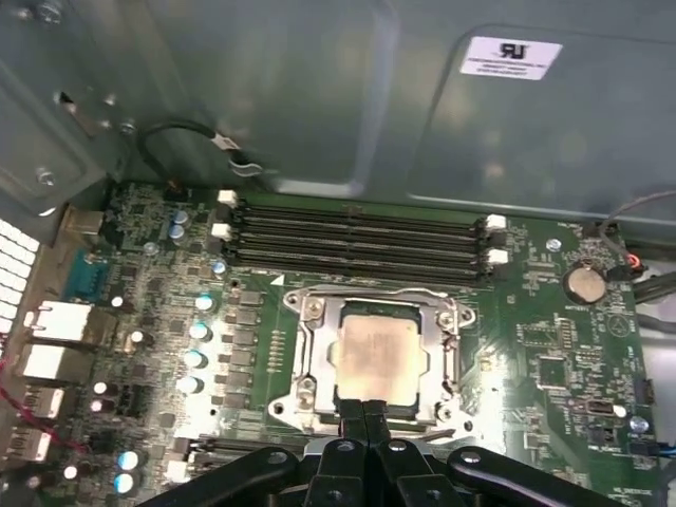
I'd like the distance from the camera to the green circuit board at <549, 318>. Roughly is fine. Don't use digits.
Twenty-three centimetres.

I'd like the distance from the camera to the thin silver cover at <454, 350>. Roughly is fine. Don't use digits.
Twenty-one centimetres.

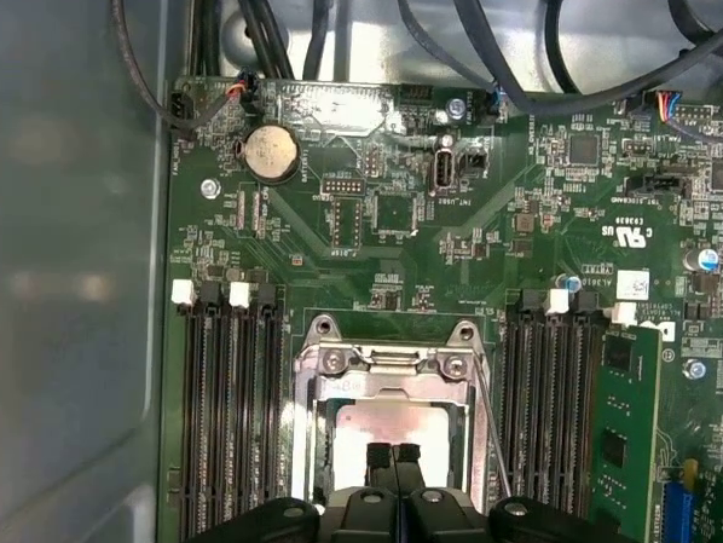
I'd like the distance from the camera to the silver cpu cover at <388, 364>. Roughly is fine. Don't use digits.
Eighteen centimetres.

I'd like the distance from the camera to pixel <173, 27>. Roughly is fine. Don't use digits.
Nineteen centimetres.

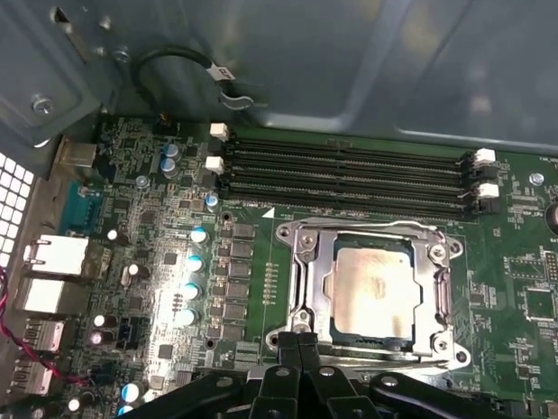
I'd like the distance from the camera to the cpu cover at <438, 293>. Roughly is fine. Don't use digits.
Eighteen centimetres.

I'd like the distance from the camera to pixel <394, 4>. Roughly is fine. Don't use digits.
Thirteen centimetres.

